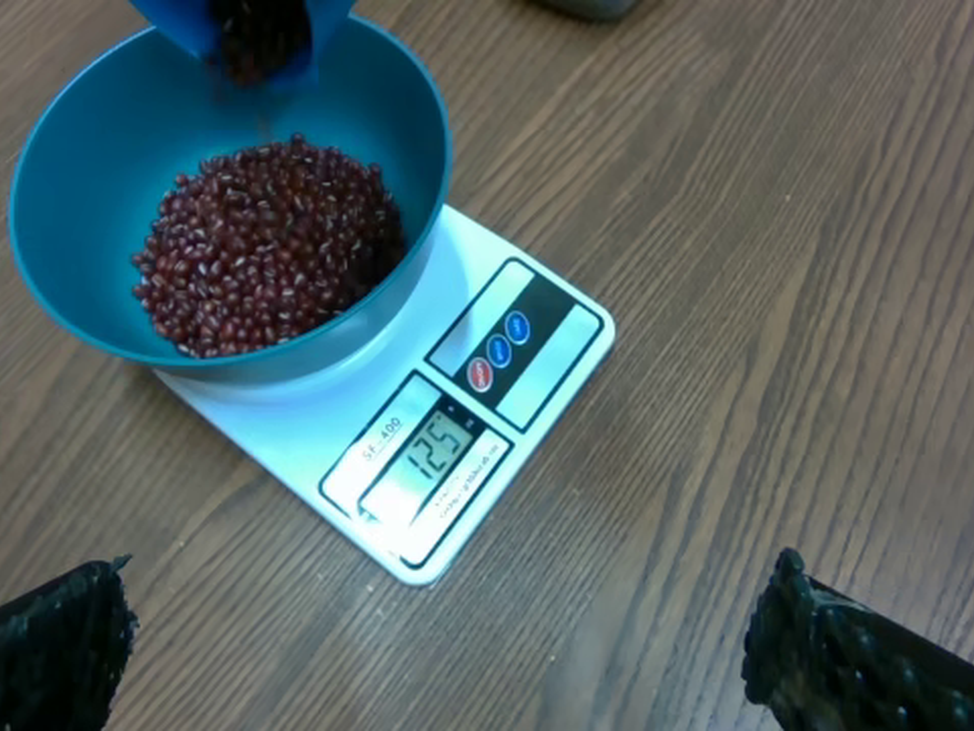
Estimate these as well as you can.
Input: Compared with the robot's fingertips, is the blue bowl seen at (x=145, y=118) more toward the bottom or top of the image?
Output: top
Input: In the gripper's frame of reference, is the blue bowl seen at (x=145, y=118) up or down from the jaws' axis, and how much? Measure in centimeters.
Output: up 4.4
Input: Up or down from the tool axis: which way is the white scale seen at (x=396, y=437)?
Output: down
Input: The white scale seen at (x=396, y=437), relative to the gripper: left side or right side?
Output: left
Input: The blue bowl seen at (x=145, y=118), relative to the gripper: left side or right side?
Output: left
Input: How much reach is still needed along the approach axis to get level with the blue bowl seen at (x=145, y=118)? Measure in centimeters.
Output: 23.7
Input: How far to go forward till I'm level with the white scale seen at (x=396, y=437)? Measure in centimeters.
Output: 17.2
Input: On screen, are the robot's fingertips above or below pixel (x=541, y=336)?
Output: below
